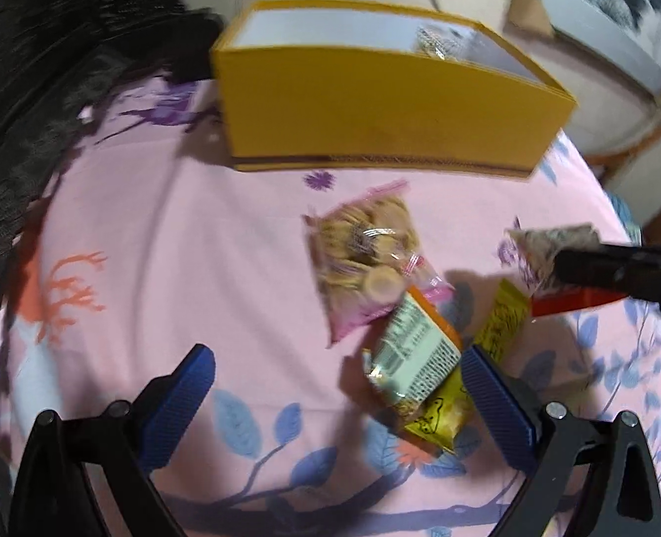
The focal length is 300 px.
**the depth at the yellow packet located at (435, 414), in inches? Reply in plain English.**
Measured from the camera, the yellow packet located at (435, 414) is 6.0 inches away.

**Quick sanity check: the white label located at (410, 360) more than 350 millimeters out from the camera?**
no

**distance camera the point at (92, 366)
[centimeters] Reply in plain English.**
From where the picture was taken, the point at (92, 366) is about 15.1 centimeters away.

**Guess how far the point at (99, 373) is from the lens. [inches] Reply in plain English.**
Looking through the camera, the point at (99, 373) is about 5.9 inches away.

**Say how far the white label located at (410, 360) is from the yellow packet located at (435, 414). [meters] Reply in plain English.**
The segment joining the white label located at (410, 360) and the yellow packet located at (435, 414) has a length of 0.037 meters.

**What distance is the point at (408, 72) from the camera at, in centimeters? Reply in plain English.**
In camera coordinates, the point at (408, 72) has a depth of 18.4 centimeters.

